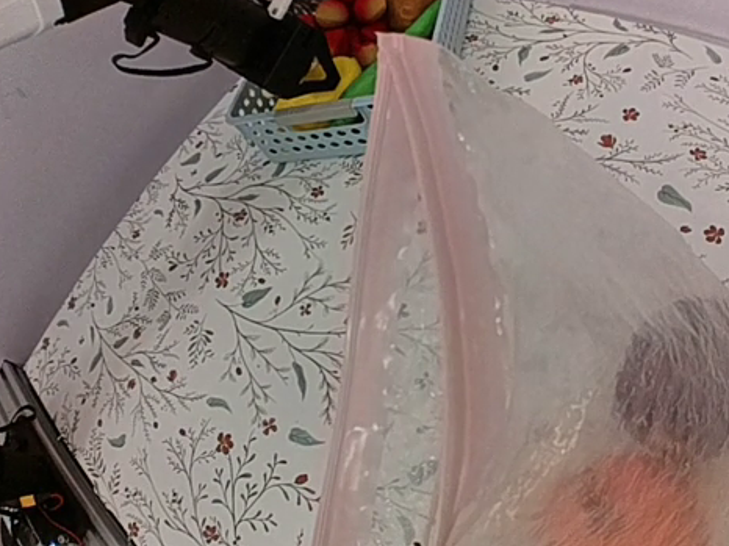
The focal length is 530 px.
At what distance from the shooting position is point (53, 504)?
44.1 centimetres

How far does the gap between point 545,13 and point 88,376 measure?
0.651 m

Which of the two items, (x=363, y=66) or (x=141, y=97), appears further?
(x=141, y=97)

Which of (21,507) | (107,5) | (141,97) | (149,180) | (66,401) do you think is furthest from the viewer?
(149,180)

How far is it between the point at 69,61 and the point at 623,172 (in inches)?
24.73

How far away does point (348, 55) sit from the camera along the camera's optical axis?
0.559 meters

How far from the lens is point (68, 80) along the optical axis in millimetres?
570

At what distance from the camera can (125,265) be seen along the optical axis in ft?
1.953

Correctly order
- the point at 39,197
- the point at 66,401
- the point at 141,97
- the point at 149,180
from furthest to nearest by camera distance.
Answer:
the point at 149,180 → the point at 141,97 → the point at 39,197 → the point at 66,401

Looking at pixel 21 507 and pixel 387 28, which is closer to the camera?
pixel 21 507

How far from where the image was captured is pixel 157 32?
0.354 meters

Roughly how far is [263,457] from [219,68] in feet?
1.861

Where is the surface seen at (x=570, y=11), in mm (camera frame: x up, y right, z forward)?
(298, 224, 521)

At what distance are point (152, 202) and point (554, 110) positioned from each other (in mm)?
477

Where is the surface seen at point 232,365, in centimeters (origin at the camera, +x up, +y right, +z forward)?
(-8.0, -11.8, 45.9)

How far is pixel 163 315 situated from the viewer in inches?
20.73

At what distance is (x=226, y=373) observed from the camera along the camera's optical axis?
45.7 cm

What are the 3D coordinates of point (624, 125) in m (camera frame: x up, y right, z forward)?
(0.133, 0.227, 0.420)

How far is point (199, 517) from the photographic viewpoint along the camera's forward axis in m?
0.398

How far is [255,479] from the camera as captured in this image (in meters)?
0.395

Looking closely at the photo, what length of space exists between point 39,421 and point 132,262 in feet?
0.719

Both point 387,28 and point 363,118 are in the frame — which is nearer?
point 363,118

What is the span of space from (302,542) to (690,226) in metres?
0.377
